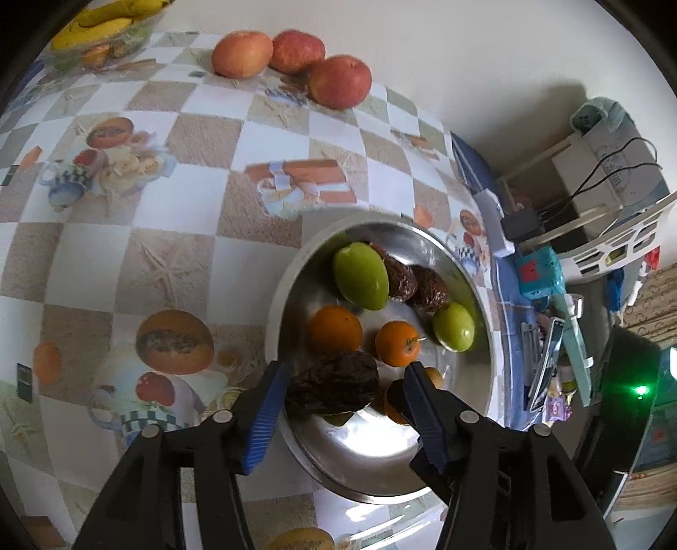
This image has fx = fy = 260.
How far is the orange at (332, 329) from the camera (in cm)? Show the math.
True size ≈ 3.5 cm
Opposite edges: (308, 333), (361, 326)
Size in the image = √((361 - 308)² + (333 - 326)²) = 53 px
Depth = focal length · true size / size in the image = 260 · 3.5 / 53 = 17.2 cm
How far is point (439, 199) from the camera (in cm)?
30.3
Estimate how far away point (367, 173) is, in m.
0.246
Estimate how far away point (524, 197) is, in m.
0.523
